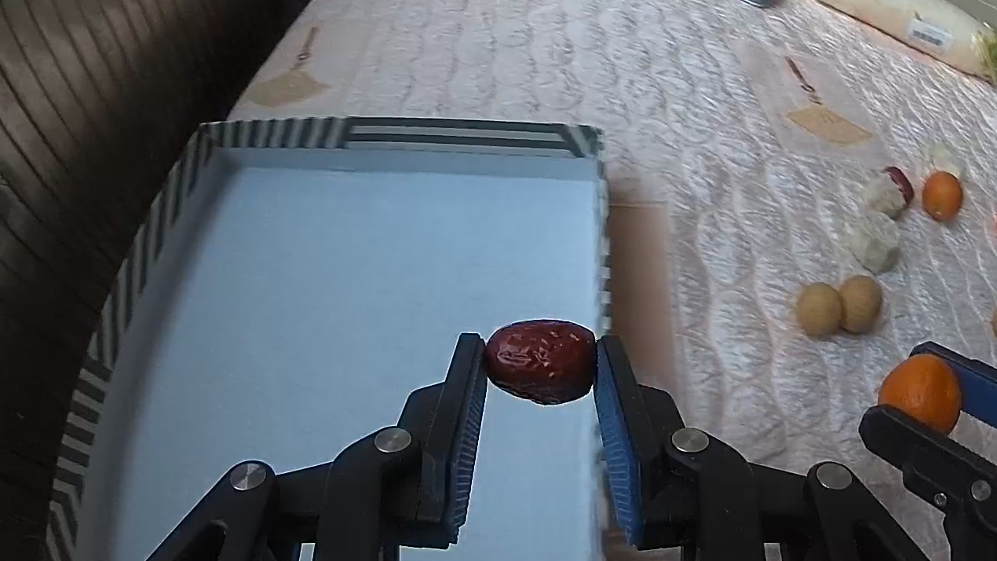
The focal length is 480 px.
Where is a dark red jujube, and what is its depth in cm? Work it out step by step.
Location: (538, 360)
Opposite edges: (485, 362), (595, 362)
Size in pixels = 595 − 485 = 110 px
Real size ≈ 2.6 cm
Distance = focal length × real size / size in pixels = 480 × 2.6 / 110 = 11.3 cm
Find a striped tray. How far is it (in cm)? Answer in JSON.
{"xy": [150, 225], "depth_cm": 18.4}
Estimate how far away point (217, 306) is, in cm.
19.7
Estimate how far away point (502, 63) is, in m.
0.310
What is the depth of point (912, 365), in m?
0.116
